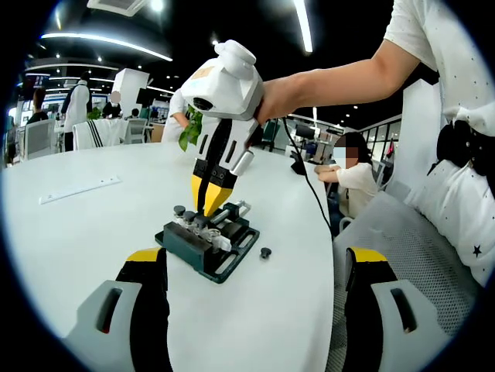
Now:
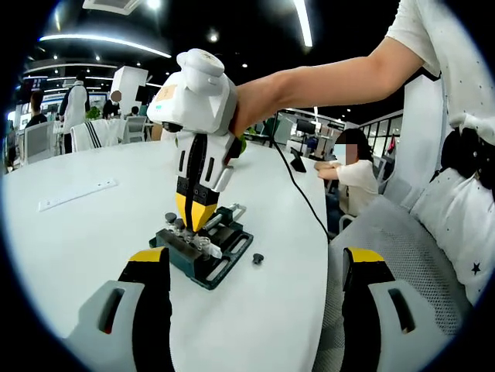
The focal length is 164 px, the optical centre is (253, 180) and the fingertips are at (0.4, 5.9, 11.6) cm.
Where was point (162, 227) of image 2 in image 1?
[170, 220]
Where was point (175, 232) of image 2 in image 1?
[183, 224]
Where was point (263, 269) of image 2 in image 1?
[271, 264]
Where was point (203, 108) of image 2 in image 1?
[234, 90]
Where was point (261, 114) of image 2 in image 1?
[283, 107]
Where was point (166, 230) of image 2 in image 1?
[174, 223]
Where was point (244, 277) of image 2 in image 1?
[251, 271]
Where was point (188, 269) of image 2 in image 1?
[197, 261]
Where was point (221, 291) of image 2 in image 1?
[229, 285]
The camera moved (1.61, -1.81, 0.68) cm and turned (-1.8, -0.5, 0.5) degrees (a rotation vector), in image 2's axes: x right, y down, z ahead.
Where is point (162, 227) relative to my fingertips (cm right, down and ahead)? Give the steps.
In image 1: (170, 220)
Lens distortion: too large to triangulate
Depth ≈ 27.9 cm
Right of the camera ≈ -18.0 cm
Down from the camera ≈ 9.3 cm
From the fingertips = (right, down, depth) - fingertips = (-18.0, 9.3, 27.9) - (0.4, 5.9, 11.6) = (-18.4, 3.4, 16.3) cm
Between the fingers? no
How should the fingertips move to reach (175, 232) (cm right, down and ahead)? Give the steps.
In image 1: (183, 224)
Lens distortion: too large to triangulate
Depth ≈ 21.3 cm
Right of the camera ≈ -11.6 cm
Down from the camera ≈ 7.6 cm
From the fingertips = (right, down, depth) - fingertips = (-11.6, 7.6, 21.3) - (0.4, 5.9, 11.6) = (-12.0, 1.7, 9.7) cm
Between the fingers? no
